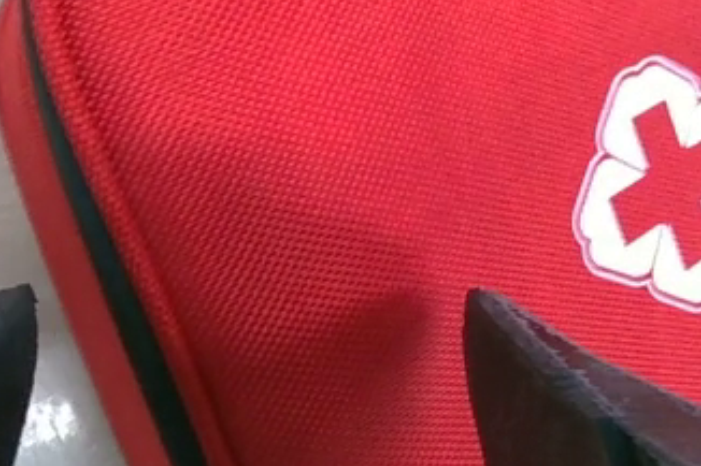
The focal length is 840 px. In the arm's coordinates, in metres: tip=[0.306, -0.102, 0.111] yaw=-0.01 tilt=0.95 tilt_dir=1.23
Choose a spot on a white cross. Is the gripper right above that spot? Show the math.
White cross: at (667, 183)
Spot straight below the gripper: (246, 306)
Offset right in the image ≈ 0.103 m
Offset up in the image ≈ 0.023 m
Image right, in the arm's axes = (cos(yaw), sin(yaw)) = (cos(-0.01), sin(-0.01)) = (1.000, -0.010)
Image up, in the arm's axes = (-sin(yaw), cos(yaw)) = (0.010, 1.000)
Move = offset right * image right + offset up * image up = 0.103 * (1.000, -0.010) + 0.023 * (0.010, 1.000) = (0.103, 0.022) m
Goal = tip + move = (0.306, -0.102) + (0.103, 0.022) = (0.409, -0.080) m
Distance to move = sqrt(0.103^2 + 0.022^2) = 0.105 m
Lined up (within 0.02 m)? 0.105 >= 0.02, so no
